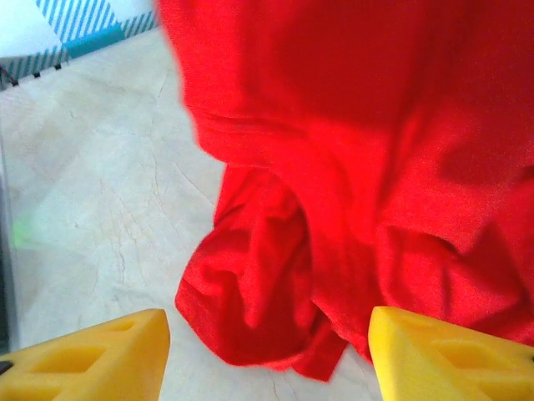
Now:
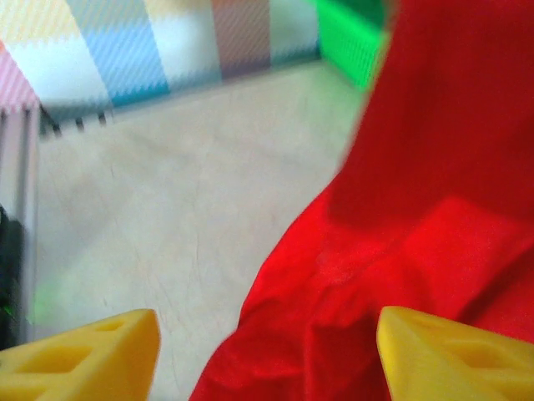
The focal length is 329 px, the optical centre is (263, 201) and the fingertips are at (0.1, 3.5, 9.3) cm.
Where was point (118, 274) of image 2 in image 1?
[85, 201]
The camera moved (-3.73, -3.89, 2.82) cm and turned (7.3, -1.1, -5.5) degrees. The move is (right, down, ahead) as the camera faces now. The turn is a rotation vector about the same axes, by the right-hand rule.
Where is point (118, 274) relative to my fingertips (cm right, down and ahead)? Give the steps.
In image 1: (85, 201)
Lens distortion: small
With the camera's turn undone = (85, 201) rotated by (-7.3, 1.1, 5.5) degrees = (91, 226)
Parallax in y = 226 - 274 = -48 px
Pixels from centre = 226 - 201 = 25 px
Depth = (focal length × move down - pixels from centre × move ahead) / parallax = (329 × (-3.89) - 25 × 2.82) / (-48) = (-1279.81 - 70.5) / (-48) = -1350.31 / (-48) = 28.1 cm
Right of the camera = (x - centre x) × depth / focal length = (118 - 263) × 28.1 / 329 = -12.4 cm
Down from the camera = (y - centre y) × depth / focal length = (274 - 201) × 28.1 / 329 = 6.2 cm
Offset = (right, down, depth) - fingertips = (-12.4, 6.2, 28.1) - (0.1, 3.5, 9.3) = (-12.5, 2.7, 18.8) cm
Would closing now pinch that exact spot? no
